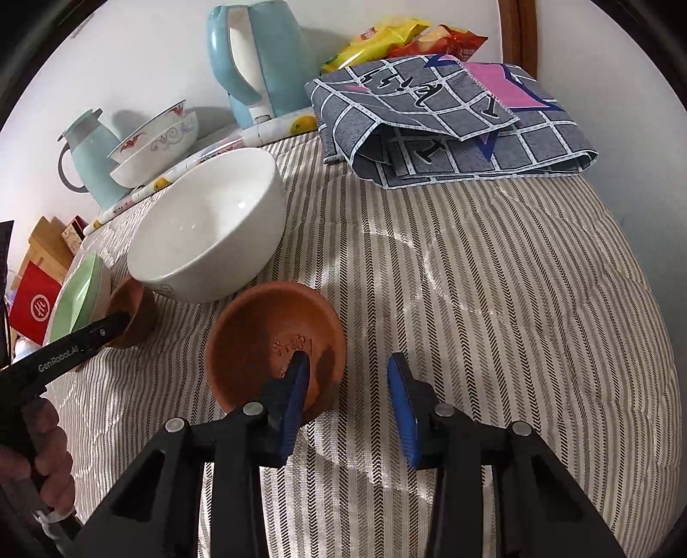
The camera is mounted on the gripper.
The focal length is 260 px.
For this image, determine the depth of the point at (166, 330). 17cm
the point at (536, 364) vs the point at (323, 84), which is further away the point at (323, 84)
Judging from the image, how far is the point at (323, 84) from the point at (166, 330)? 27cm
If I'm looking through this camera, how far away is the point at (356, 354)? 14cm
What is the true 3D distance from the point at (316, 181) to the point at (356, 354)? 16cm
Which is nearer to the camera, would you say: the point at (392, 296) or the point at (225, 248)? the point at (225, 248)
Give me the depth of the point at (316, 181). 22cm
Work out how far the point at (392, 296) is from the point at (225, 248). 9cm
